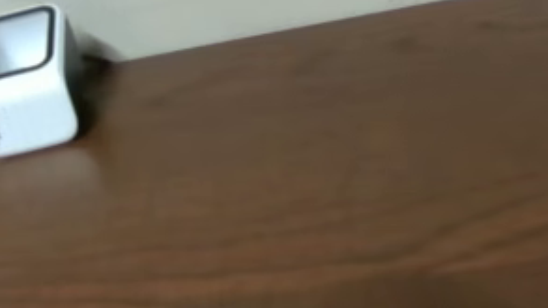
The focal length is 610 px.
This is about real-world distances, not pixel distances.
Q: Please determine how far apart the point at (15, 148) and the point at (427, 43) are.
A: approx. 14.1 in
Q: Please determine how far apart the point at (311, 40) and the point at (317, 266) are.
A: approx. 11.5 in
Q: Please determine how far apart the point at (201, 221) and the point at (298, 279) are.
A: approx. 3.4 in
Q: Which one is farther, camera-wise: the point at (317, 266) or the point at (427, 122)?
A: the point at (427, 122)
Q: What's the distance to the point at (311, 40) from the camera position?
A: approx. 22.7 in
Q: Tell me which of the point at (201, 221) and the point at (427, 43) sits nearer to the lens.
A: the point at (201, 221)
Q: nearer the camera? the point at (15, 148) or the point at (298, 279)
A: the point at (298, 279)
